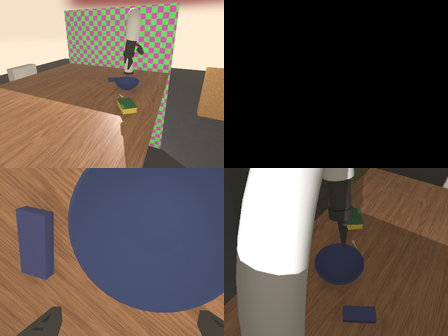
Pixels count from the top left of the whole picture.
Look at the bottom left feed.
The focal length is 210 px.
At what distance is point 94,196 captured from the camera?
0.737ft

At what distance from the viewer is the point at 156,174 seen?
0.216 metres

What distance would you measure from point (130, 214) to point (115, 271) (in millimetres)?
71

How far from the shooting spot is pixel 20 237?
0.963 ft

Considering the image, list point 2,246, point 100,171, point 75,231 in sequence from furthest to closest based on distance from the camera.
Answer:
point 2,246 → point 75,231 → point 100,171

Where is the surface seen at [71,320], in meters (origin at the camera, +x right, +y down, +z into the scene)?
(-0.071, 0.119, 0.360)

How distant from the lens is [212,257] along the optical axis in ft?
0.710

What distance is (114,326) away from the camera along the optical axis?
332mm

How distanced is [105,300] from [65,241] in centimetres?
10.6

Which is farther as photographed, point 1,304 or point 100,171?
point 1,304

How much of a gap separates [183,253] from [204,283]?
4.3 centimetres

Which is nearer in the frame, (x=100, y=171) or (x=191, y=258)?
(x=100, y=171)

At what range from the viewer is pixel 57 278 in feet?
1.088

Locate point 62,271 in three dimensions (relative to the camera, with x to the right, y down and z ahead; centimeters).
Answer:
(-7.6, 3.0, 32.3)

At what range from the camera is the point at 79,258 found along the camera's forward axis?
232mm

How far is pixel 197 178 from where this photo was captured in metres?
0.199
